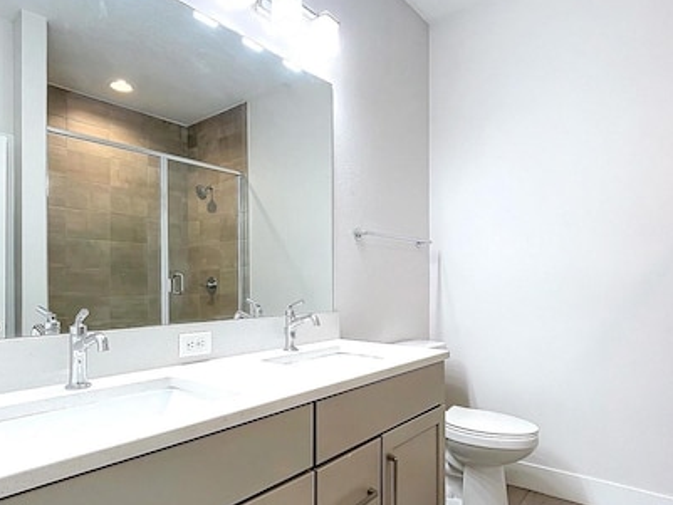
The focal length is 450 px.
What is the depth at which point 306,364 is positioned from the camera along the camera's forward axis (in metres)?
1.56

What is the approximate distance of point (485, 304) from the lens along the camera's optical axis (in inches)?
96.3

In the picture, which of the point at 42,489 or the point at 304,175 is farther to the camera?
the point at 304,175

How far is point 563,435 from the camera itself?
2.17 metres

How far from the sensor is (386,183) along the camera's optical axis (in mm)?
2335

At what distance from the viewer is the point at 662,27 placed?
6.69 feet

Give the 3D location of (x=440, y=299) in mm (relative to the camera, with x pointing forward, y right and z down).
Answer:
(2607, 609, 282)

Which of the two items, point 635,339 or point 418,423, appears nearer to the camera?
point 418,423

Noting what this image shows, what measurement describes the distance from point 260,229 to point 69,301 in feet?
2.40

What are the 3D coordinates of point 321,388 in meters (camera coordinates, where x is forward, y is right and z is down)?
(1.05, -0.03, 0.32)

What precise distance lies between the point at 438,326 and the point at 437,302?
0.45ft

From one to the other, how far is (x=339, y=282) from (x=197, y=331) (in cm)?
74

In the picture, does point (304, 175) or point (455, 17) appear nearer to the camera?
point (304, 175)

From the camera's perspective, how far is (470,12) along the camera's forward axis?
2590 millimetres

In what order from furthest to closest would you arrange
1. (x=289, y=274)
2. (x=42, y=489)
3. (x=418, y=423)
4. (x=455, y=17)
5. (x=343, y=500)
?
(x=455, y=17)
(x=289, y=274)
(x=418, y=423)
(x=343, y=500)
(x=42, y=489)

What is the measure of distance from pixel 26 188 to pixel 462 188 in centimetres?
207

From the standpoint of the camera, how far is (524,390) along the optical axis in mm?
2294

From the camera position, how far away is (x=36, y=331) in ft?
3.59

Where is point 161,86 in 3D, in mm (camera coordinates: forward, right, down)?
(1460, -549, -519)

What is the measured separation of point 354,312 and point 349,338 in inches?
4.7

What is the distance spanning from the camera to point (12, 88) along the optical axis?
3.68ft

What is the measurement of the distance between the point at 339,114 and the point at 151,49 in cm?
87

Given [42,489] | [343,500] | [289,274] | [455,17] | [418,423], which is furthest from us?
[455,17]
